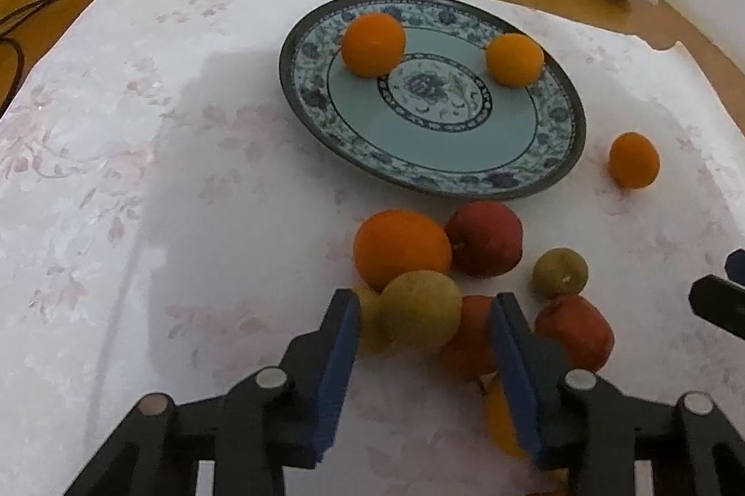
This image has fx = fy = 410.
Operator: closest to cam between the red apple at x=483, y=231 and the blue-patterned plate?
Robot: the red apple
Operator: the yellow fruit at x=417, y=302 how wide
Robot: around 2.5 centimetres
Operator: How far back from the lens is the yellow fruit at x=417, y=302?
Robot: around 11.9 centimetres
Operator: Estimate how far from the lens the large orange at x=395, y=243 is.
Robot: around 13.9 centimetres
Operator: What is the direct line distance between the red apple at x=483, y=231 and the large orange at x=395, y=243?
Robot: around 3.5 centimetres
